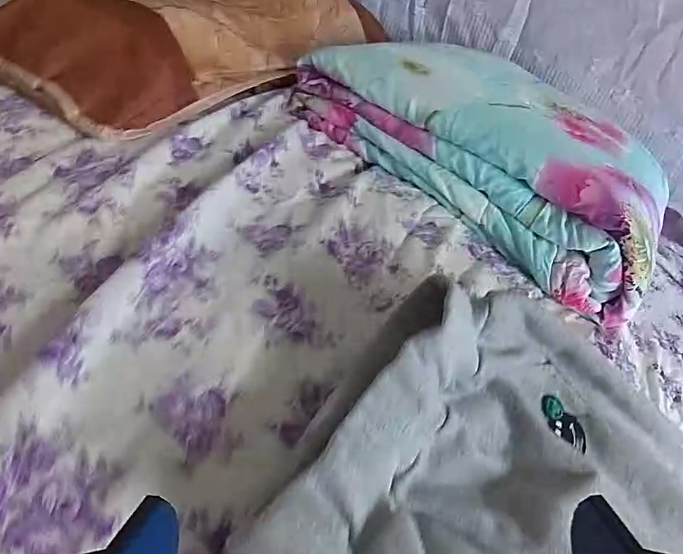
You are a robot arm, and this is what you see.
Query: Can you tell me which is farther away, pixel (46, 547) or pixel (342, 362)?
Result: Pixel (342, 362) lies farther out.
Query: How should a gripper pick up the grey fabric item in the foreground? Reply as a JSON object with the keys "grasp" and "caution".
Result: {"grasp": "pinch a raised fold or edge of the fabric and lift slowly", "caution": "avoid catching the bed sheet underneath"}
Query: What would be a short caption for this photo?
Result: Grey garment and folded bedding on a bed
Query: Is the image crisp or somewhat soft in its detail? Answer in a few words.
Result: Somewhat soft and smeared
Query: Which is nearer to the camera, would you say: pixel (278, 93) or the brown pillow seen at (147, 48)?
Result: Going with the brown pillow seen at (147, 48).
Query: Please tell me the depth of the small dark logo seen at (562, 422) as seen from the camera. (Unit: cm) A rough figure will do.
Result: Close to 31 cm.
